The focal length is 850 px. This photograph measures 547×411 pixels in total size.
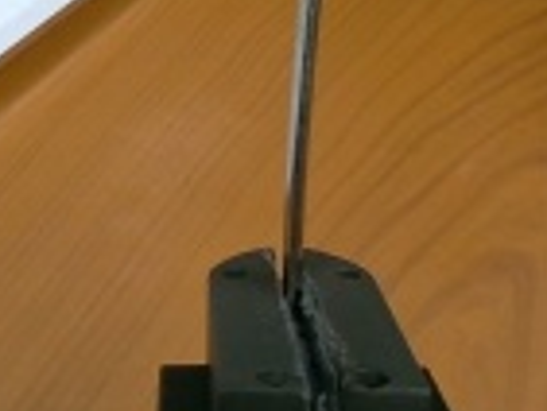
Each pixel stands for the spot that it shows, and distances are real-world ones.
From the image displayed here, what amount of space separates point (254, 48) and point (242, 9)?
19 millimetres

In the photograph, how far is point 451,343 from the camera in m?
0.213

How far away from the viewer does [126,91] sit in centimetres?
24.4

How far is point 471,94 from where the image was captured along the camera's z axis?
0.911ft

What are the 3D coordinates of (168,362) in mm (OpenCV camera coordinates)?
(-25, 37, 192)

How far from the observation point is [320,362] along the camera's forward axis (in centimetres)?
8.9

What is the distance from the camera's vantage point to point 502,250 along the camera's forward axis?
9.37 inches

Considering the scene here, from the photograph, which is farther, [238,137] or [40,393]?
[238,137]

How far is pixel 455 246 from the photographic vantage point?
0.235m

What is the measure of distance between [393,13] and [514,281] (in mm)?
111

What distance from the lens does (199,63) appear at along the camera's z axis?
259mm

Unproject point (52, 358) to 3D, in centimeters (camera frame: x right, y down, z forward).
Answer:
(-5.0, 3.5, 18.6)

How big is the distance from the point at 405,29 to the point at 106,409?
0.173 meters

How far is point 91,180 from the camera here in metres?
0.221

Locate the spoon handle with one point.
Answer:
(312, 36)

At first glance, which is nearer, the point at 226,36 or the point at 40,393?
the point at 40,393

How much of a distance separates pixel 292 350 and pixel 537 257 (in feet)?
0.544

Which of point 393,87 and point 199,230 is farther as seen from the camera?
point 393,87
